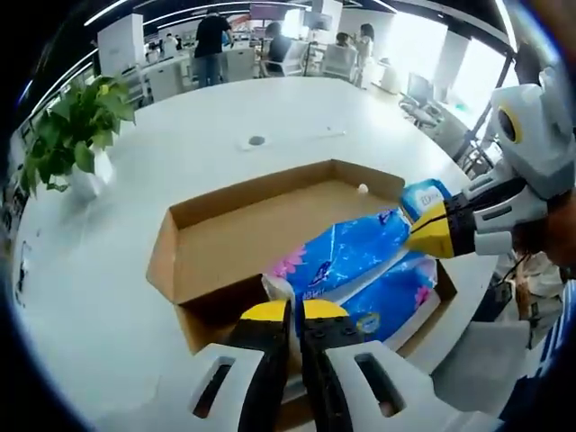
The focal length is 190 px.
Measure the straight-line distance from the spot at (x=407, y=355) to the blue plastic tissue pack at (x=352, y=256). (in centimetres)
approximately 13.5 centimetres
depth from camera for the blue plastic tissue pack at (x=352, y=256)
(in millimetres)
approximately 125 millimetres
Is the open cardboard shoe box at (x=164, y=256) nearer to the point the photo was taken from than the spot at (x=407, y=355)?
no
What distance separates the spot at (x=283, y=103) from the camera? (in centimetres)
approximately 58.4 centimetres
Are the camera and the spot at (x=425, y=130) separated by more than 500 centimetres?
no
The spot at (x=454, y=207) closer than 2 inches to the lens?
no
